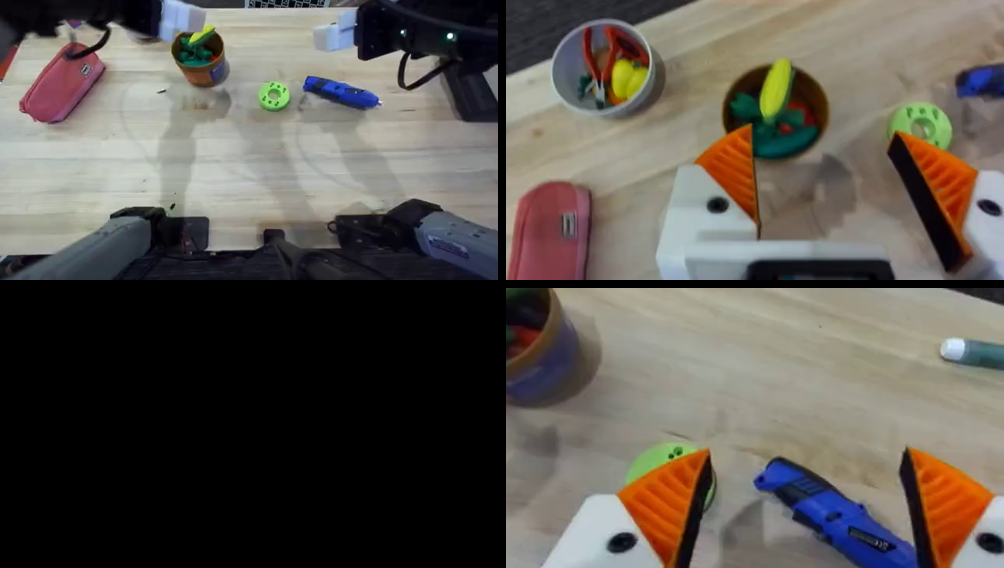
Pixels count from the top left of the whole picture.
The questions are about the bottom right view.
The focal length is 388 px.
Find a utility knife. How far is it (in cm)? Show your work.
Position in the image: (841, 523)
Opposite edges: (829, 545), (859, 503)
Apparent size = √((859 - 829)² + (545 - 503)²) = 52 px
True size ≈ 4.9 cm
Distance = focal length · true size / apparent size = 388 · 4.9 / 52 = 36.6 cm
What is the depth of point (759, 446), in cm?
45.0
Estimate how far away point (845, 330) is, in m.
0.51
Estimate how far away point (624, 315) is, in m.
0.48
